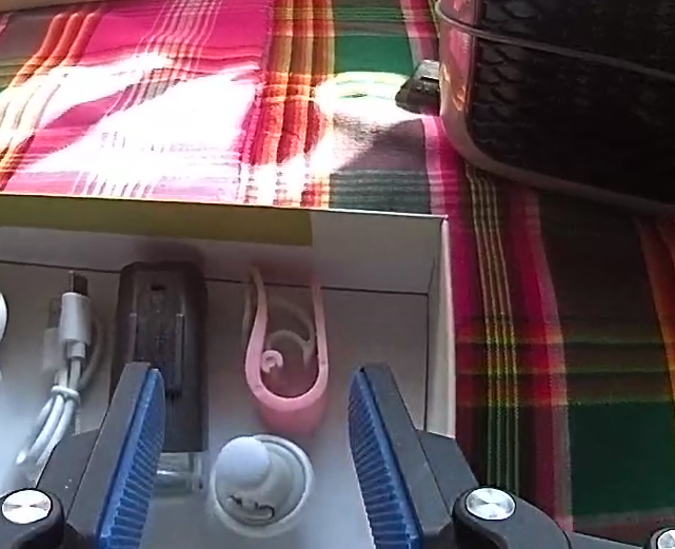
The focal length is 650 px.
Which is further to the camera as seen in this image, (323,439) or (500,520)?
(323,439)

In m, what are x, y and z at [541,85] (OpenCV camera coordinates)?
(0.065, -0.057, 0.189)

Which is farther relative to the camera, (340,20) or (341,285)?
(340,20)

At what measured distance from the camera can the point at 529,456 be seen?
0.557 ft

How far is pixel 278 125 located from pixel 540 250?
0.371 ft

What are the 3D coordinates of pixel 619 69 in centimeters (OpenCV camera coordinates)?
(8.6, -5.9, 17.5)

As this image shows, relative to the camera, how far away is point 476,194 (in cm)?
22.8

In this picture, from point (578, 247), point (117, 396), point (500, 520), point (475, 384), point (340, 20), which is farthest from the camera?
point (340, 20)

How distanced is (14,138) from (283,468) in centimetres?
19.5

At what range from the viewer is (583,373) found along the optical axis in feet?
0.606

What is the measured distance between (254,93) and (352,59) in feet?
0.164

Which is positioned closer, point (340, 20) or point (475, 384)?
point (475, 384)

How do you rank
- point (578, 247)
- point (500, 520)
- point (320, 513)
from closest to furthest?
point (500, 520) → point (320, 513) → point (578, 247)

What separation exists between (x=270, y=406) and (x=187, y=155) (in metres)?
0.122

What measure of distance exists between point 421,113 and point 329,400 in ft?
0.435

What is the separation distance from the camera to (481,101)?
20.2cm

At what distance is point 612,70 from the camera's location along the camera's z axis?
17.6 centimetres

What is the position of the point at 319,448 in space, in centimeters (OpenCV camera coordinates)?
(-0.4, 4.6, 16.9)

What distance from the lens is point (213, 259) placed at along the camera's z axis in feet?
0.633

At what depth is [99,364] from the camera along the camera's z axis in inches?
7.19

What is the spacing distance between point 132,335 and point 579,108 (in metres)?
0.149

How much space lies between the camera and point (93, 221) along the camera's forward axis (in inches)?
7.29

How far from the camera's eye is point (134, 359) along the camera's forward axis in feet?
0.528
